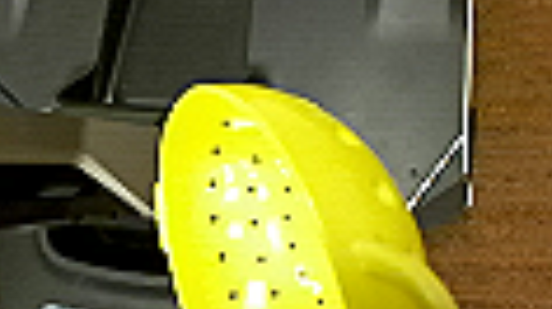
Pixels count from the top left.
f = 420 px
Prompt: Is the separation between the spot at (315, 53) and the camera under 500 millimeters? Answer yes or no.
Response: yes

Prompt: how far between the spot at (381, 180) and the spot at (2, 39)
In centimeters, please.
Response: About 60.2 centimeters.

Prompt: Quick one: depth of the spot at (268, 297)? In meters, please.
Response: About 0.211 meters from the camera.

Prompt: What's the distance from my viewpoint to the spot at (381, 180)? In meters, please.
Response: 0.148 meters.

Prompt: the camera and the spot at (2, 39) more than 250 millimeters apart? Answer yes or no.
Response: yes

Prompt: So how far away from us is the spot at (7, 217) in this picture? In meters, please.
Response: The depth is 0.269 meters.

